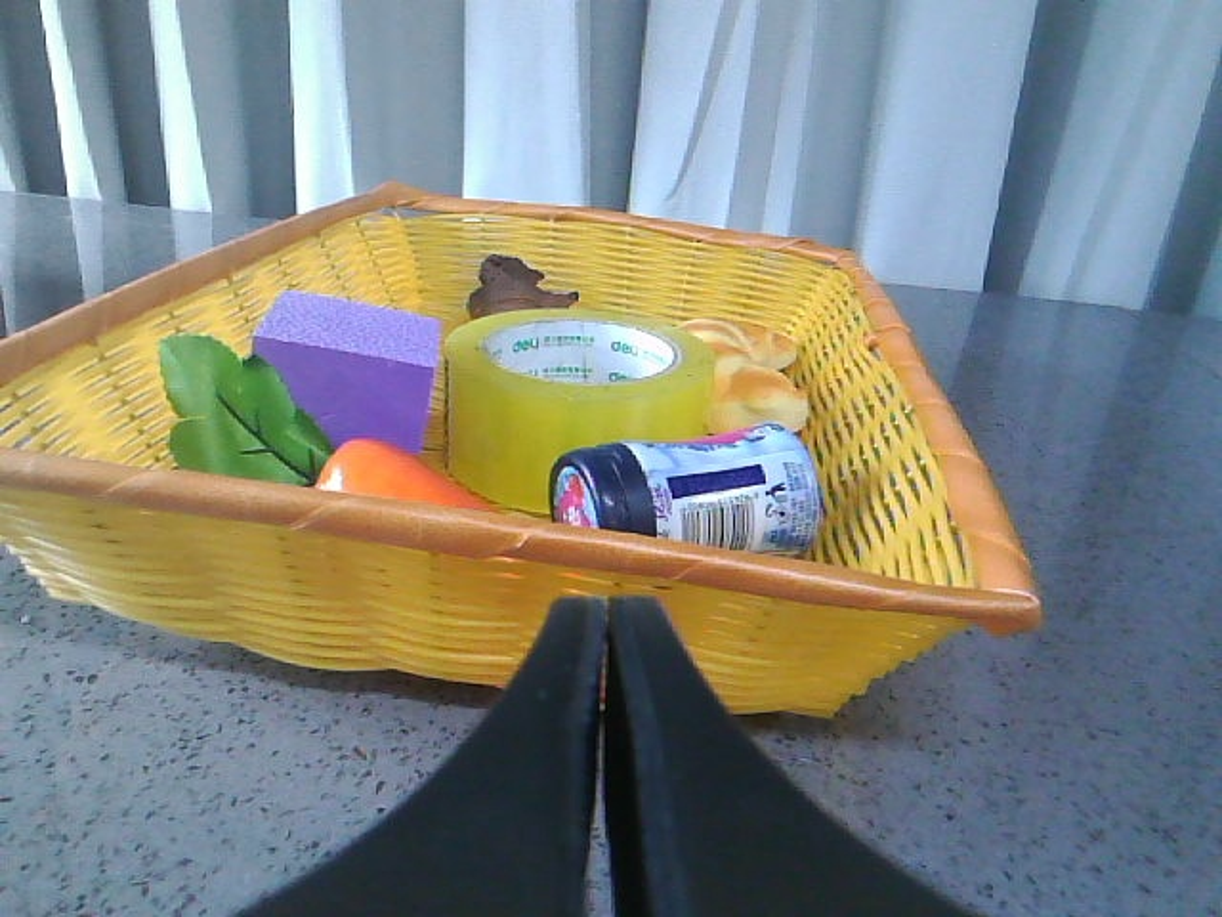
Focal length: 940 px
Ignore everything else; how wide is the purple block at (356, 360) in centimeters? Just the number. 5.5
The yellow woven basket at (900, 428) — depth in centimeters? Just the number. 32.9
